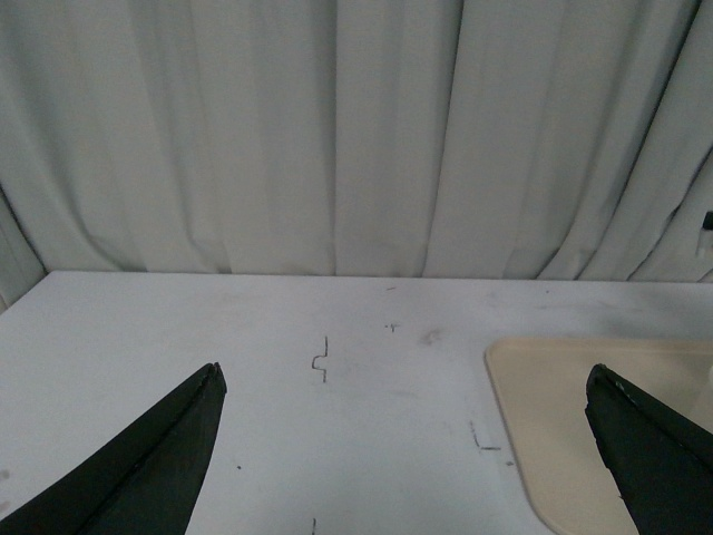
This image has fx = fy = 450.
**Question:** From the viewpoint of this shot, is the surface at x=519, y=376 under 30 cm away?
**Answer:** No.

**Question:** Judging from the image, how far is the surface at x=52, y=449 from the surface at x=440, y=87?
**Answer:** 49 cm.

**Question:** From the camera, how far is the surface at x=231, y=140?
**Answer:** 48 cm.

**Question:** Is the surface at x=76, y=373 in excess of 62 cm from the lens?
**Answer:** No.

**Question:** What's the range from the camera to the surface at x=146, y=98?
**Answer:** 46 cm.

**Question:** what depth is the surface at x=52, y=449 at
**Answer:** 38 cm.

